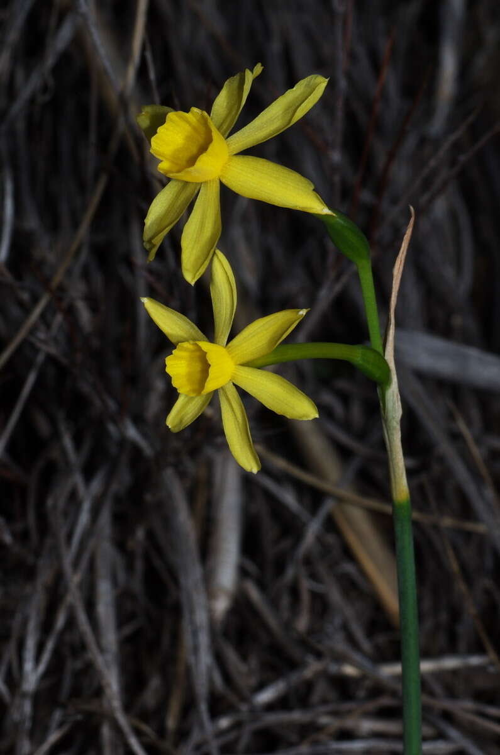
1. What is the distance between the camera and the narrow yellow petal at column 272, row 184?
Roughly 11.6 centimeters.
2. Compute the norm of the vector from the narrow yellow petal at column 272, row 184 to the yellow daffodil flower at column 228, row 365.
Around 2.0 centimeters.
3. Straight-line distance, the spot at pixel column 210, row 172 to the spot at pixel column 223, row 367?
That's roughly 2.1 centimeters.
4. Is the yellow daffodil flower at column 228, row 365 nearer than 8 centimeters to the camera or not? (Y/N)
N
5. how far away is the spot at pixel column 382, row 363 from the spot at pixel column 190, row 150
About 3.5 centimeters.
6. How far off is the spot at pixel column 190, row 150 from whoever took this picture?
About 12.7 centimeters from the camera.
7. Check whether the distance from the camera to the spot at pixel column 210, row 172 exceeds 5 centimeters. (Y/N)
Y
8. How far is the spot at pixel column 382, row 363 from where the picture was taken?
11.3 centimeters.
